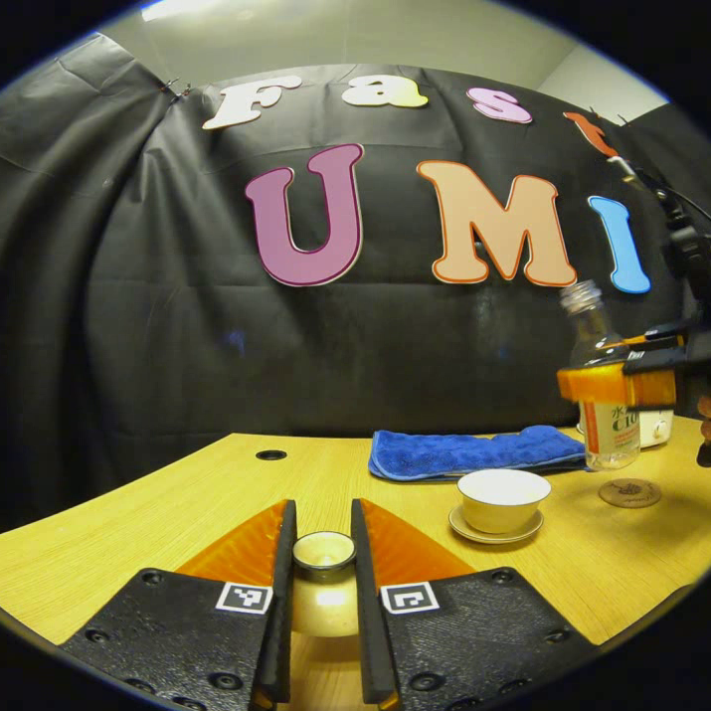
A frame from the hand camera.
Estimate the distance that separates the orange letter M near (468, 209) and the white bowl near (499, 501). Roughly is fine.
578 millimetres
